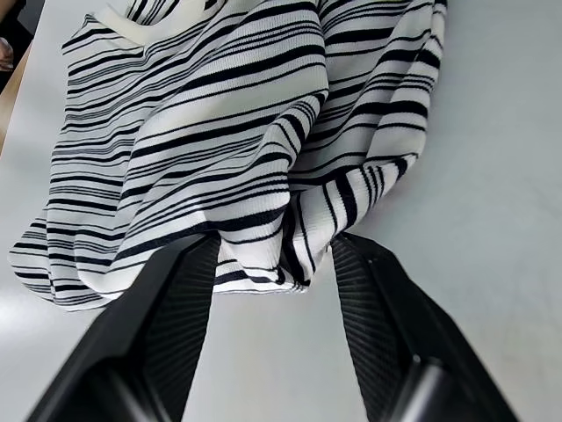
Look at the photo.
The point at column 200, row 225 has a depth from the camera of 0.100 m.
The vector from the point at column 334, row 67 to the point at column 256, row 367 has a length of 0.142 m.
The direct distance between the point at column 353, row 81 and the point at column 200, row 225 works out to 0.093 m.
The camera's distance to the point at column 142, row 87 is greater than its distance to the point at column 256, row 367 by 0.075 m.
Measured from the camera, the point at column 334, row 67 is 0.123 m away.
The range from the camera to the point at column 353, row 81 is 0.121 m.
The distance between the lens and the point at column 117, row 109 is 0.206 m.
